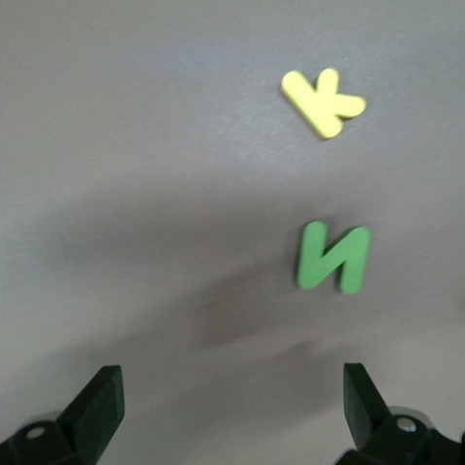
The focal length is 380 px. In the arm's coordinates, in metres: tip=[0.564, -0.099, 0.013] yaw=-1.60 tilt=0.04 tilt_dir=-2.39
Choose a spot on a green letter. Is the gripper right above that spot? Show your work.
Green letter: at (346, 254)
Going straight down, the gripper lands at: (235, 349)
Error right in the picture ~ 0.053 m
Error up in the picture ~ 0.049 m
Picture right, in the arm's axes = (cos(yaw), sin(yaw)) = (cos(-1.60), sin(-1.60)) = (-0.029, -1.000)
Picture up, in the arm's axes = (-sin(yaw), cos(yaw)) = (1.000, -0.029)
Move = error right * picture right + error up * picture up = 0.053 * (-0.029, -1.000) + 0.049 * (1.000, -0.029) = (0.047, -0.054) m
Target = tip + move = (0.564, -0.099) + (0.047, -0.054) = (0.611, -0.153) m
Distance to move = sqrt(0.047**2 + (-0.054)**2) = 0.072 m
Lined up (within 0.02 m)? 0.072 >= 0.02, so no
